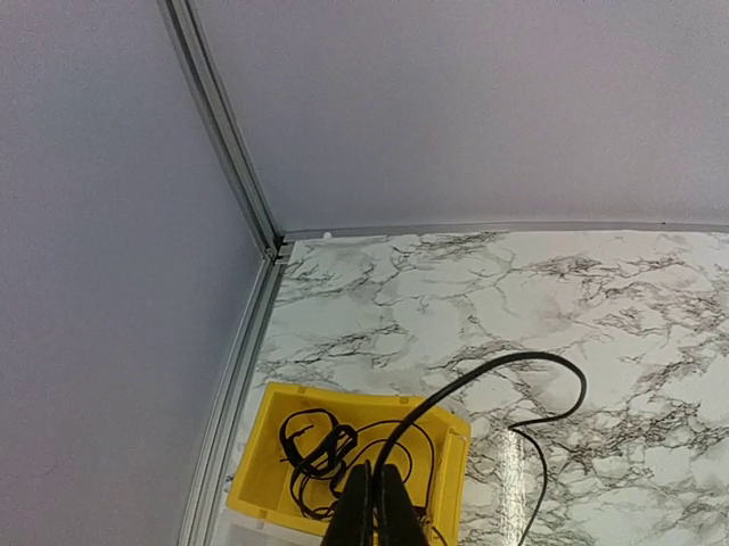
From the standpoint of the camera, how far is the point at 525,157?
459 mm

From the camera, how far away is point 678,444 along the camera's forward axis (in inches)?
11.00

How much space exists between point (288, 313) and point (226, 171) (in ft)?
0.72

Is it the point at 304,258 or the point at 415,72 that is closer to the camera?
the point at 415,72

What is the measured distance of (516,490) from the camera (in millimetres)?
296

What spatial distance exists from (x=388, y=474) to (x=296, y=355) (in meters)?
0.37

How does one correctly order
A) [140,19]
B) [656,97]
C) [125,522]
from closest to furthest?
[125,522]
[140,19]
[656,97]

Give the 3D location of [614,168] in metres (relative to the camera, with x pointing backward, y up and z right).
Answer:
(-0.444, 0.154, 0.335)

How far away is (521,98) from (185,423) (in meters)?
0.55

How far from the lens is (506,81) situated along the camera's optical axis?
38.7 centimetres

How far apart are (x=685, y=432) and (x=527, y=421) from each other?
0.18 m

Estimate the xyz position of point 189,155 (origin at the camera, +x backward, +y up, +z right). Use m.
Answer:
(-0.420, 0.154, -0.224)

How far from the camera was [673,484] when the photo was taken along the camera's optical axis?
0.26m

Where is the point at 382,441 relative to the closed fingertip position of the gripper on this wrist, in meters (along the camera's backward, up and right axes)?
(-0.246, -0.098, 0.009)

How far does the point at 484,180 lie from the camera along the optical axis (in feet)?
1.63

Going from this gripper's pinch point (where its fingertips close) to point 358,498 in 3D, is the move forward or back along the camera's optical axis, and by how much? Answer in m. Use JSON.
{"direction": "back", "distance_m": 0.020}

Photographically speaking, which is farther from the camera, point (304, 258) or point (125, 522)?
point (304, 258)

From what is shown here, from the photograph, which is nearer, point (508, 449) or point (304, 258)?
point (508, 449)

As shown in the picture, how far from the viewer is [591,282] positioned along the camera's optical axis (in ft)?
1.42

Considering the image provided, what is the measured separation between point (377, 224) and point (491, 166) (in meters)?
0.19

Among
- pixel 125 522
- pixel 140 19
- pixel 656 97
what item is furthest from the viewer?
pixel 656 97

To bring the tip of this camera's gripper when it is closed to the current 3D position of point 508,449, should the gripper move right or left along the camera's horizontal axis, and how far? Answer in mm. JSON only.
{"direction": "right", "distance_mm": 128}

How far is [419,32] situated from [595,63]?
0.21 m

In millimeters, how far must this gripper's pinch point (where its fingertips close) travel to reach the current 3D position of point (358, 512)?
26

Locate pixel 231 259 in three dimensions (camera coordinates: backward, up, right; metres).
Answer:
(-0.520, 0.029, -0.198)

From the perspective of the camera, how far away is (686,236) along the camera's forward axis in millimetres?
453

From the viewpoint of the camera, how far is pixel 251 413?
39.2cm
